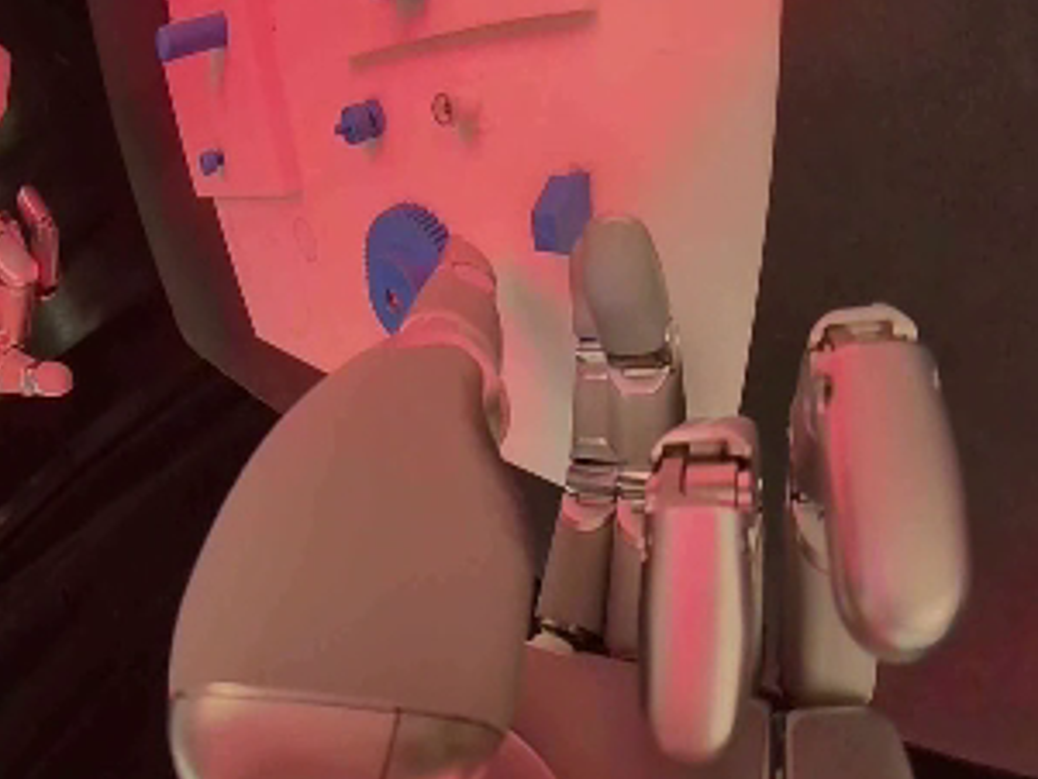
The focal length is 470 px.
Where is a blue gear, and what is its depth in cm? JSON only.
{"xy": [408, 239], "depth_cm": 18.4}
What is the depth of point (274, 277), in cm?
29.2
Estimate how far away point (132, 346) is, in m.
0.938
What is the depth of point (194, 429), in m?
0.887
